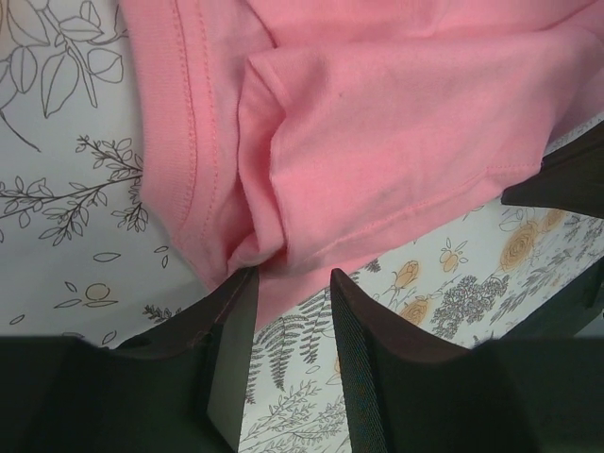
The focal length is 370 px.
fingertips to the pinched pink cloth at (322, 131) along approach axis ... 15 mm
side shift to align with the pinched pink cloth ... 10 mm right
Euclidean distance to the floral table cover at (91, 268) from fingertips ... 72 mm
